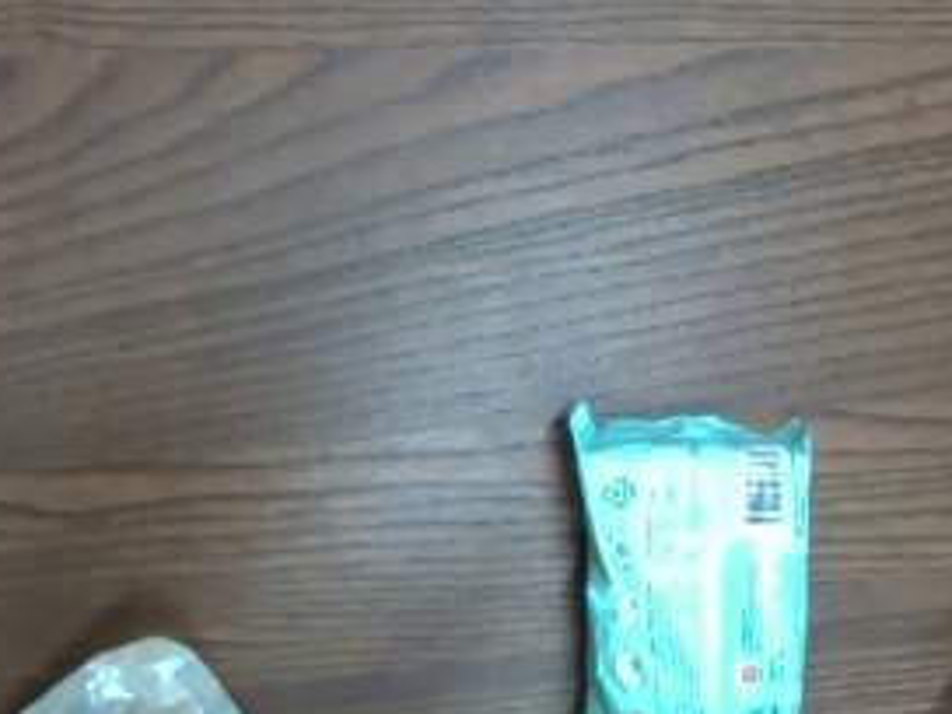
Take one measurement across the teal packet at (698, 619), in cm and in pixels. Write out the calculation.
Real span ≈ 6.9 cm
Opposite edges: (594, 622), (808, 617)
Span in the image = sqrt((808 - 594)^2 + (622 - 617)^2) = 214 px
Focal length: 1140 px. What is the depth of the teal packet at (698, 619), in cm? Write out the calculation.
Depth = focal length * real span / span in the image = 1140 * 6.9 / 214 = 36.8 cm
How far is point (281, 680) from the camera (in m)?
0.349
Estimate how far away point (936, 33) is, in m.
0.388
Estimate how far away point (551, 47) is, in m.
0.361
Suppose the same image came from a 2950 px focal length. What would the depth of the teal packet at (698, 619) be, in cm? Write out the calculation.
Depth = focal length * real span / span in the image = 2950 * 6.9 / 214 = 95.1 cm
